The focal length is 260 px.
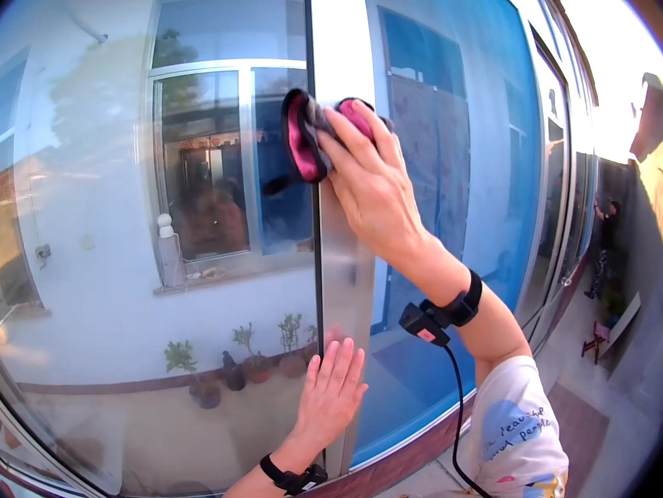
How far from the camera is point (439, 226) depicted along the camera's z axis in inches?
83.58

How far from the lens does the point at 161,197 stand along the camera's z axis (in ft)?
3.99

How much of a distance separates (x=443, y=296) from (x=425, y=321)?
0.04 meters

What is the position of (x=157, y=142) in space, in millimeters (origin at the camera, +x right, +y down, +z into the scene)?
(-963, -606, 1099)

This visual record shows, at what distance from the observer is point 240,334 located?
1.51m

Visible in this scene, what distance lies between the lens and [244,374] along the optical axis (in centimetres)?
149.8

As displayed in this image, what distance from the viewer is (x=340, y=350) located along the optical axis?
0.31 metres

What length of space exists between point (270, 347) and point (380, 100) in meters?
1.85

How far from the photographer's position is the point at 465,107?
1.98 metres

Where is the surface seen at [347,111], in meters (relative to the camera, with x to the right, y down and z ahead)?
(0.017, -0.133, 0.223)

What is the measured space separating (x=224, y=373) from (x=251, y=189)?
3.887 ft

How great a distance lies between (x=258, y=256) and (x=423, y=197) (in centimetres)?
135.6

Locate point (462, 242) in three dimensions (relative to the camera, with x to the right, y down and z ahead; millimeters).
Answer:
(1400, -76, 2478)

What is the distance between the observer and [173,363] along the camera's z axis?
1.21 meters

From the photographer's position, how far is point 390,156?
225 millimetres

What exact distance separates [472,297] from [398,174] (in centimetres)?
15.2

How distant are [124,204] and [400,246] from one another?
2.58 meters

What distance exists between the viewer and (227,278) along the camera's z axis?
138.8 centimetres
